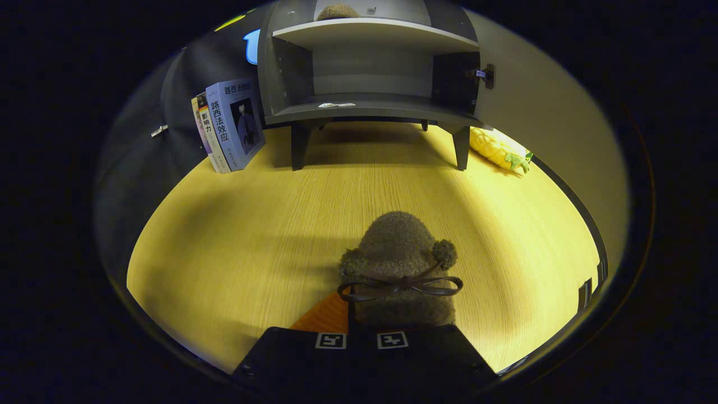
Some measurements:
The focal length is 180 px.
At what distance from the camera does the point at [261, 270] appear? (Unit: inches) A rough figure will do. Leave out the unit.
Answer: 7
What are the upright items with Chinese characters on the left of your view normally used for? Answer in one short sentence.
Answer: They are books, normally used for reading.
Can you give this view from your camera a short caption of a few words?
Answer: Knitted item facing a dark shelf unit
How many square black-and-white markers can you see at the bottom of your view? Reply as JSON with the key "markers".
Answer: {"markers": 2}
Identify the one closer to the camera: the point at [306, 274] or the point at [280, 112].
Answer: point at [306, 274]
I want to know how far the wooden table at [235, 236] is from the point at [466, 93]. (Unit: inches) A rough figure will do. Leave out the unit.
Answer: 19
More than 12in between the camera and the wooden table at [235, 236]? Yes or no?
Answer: No
